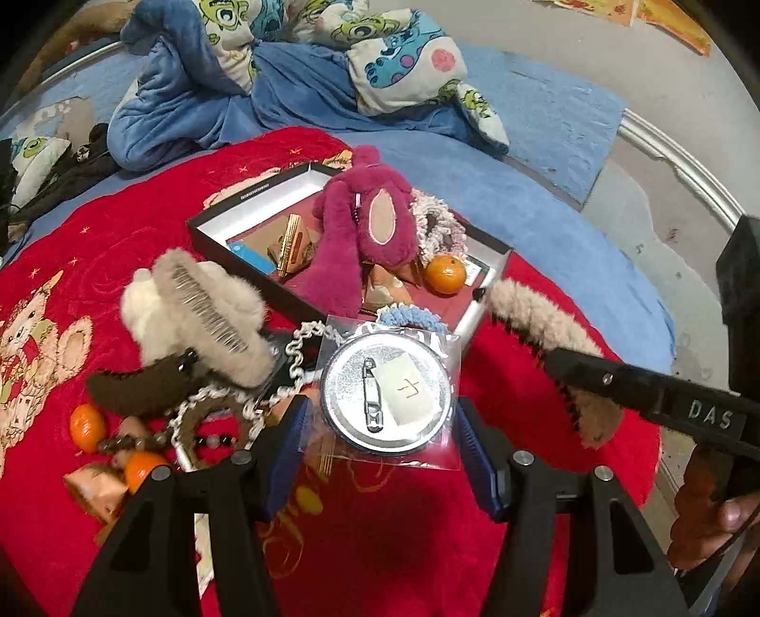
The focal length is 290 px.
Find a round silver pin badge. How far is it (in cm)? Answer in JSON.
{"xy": [386, 390], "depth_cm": 10.6}
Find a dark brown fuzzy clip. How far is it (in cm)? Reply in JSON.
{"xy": [138, 387], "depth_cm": 14.4}
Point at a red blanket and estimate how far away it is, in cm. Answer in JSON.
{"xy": [390, 537], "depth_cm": 15.0}
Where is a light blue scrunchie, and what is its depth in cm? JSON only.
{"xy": [411, 317], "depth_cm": 23.6}
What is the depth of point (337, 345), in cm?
11.6
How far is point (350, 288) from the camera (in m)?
0.234
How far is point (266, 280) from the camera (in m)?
0.224
